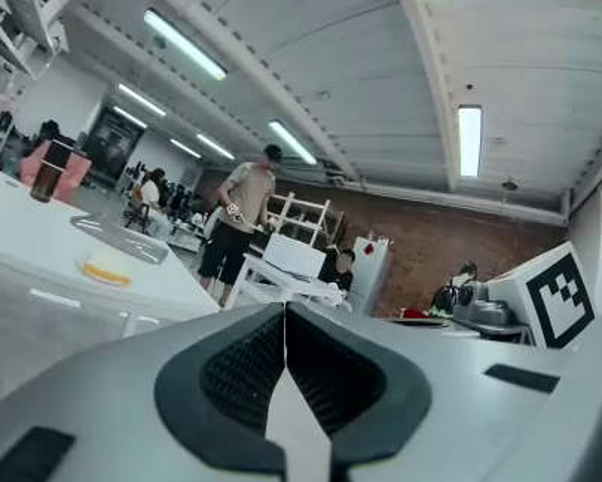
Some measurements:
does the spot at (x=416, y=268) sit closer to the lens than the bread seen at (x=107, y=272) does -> nope
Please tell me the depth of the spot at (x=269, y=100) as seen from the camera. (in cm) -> 305.7 cm
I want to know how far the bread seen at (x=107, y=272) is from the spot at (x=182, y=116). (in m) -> 5.844 m
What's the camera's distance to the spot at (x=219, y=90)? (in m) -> 3.195 m
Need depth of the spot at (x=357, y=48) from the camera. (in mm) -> 1655 mm
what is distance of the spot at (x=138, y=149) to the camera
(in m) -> 4.604 m
